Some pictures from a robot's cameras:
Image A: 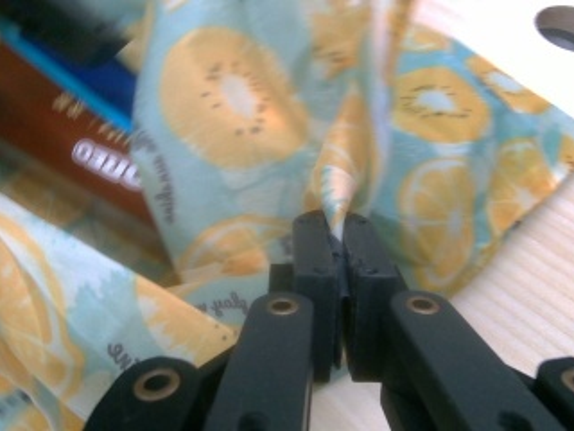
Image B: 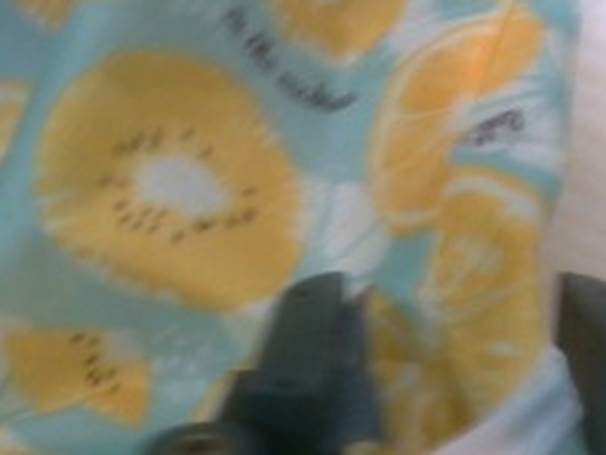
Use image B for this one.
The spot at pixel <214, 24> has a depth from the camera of 18.4 centimeters.
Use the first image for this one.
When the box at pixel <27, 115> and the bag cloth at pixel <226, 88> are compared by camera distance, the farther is the box.
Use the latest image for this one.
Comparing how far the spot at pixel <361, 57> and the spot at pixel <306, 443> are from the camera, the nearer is the spot at pixel <306, 443>.
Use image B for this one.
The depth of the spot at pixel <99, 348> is 15.8 centimeters.
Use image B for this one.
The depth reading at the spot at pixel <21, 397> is 15.4 centimeters.
